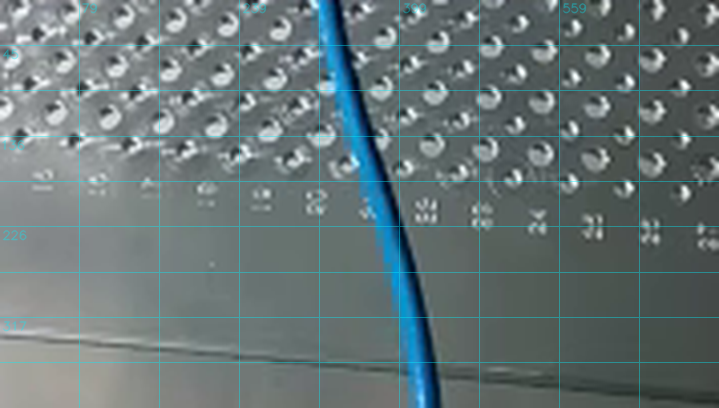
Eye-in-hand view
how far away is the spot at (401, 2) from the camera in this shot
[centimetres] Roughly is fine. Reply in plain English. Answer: Around 46 cm.
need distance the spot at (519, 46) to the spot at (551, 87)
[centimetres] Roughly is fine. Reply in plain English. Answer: About 2 cm.
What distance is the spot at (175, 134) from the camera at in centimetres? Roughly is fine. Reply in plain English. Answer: The camera is 44 cm from the spot at (175, 134).
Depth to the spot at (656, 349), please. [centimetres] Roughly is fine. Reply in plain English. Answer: Its depth is about 43 cm.
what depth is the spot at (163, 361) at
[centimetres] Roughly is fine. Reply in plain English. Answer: Looks like 43 cm.
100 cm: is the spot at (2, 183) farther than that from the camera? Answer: No
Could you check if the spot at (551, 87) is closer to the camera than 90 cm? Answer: Yes
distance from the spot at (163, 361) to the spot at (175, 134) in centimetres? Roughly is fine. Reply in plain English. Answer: About 8 cm.
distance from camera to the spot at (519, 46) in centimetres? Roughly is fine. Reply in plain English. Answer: Roughly 46 cm from the viewpoint.
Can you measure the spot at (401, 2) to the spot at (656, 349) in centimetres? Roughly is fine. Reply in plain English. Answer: roughly 15 cm
